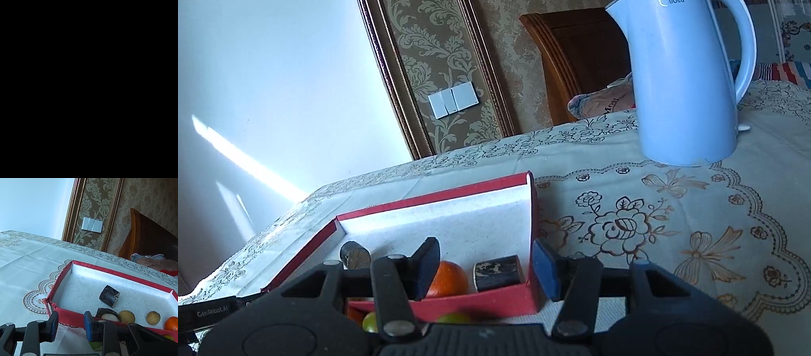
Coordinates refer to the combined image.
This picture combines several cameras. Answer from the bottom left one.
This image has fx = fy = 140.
Q1. What is the distance between the camera and the surface at (119, 276)? I need it in cm.
A1. The camera depth at the surface at (119, 276) is 36.6 cm.

Q2. At what distance from the camera does the surface at (162, 256) appear? I need it in cm.
A2. The estimated depth of the surface at (162, 256) from the camera is 162.9 cm.

Q3. The surface at (161, 224) vs the surface at (43, 227): how much deeper into the scene is the first? I need it in cm.
A3. In this image, the surface at (161, 224) is behind the surface at (43, 227) by roughly 82.2 cm.

Q4. Please give distance of the surface at (100, 240) from the surface at (161, 224). I need it in cm.
A4. Taking depth into account, the surface at (100, 240) and the surface at (161, 224) are 111.9 cm apart.

Q5. Need depth of the surface at (100, 240) from the camera. I need it in cm.
A5. From the lens, the surface at (100, 240) is about 110.7 cm away.

Q6. How far does the surface at (26, 269) sit from the surface at (119, 276)? I need it in cm.
A6. The segment joining the surface at (119, 276) and the surface at (26, 269) has a length of 23.5 cm.

Q7. What's the distance from my viewpoint to the surface at (26, 269)? I need it in cm.
A7. Judging by eye, the surface at (26, 269) is 31.8 cm from the camera.

